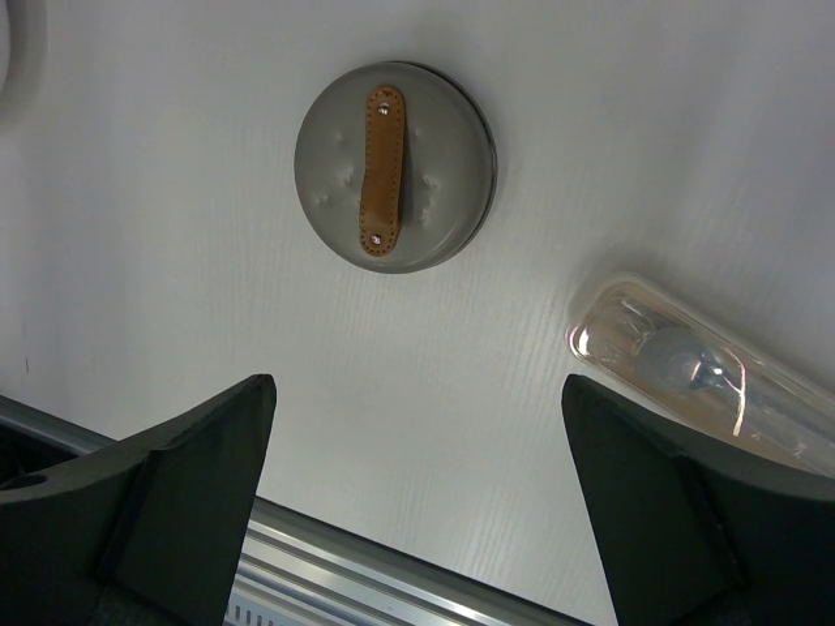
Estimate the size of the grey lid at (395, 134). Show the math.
Actual size ≈ 10.3 cm
Endpoints: (395, 61), (395, 271)
Apparent size = 271 − 61 = 210 px
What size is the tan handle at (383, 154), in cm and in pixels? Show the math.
Actual size ≈ 8.3 cm
Endpoints: (377, 256), (387, 87)
Apparent size = √((387 − 377)² + (256 − 87)²) = 169 px
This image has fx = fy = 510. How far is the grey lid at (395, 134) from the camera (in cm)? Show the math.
Depth = focal length × actual size ÷ apparent size = 510 × 10.3 ÷ 210 = 25.0 cm
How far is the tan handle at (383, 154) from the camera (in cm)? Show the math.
Depth = focal length × actual size ÷ apparent size = 510 × 8.3 ÷ 169 = 25.0 cm
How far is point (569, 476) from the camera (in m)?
0.310
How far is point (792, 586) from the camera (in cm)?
6.0
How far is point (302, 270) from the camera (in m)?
0.317
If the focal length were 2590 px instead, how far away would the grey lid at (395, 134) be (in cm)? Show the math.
Depth = focal length × actual size ÷ apparent size = 2590 × 10.3 ÷ 210 = 127.0 cm
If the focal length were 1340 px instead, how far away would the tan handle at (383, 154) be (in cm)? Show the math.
Depth = focal length × actual size ÷ apparent size = 1340 × 8.3 ÷ 169 = 65.8 cm
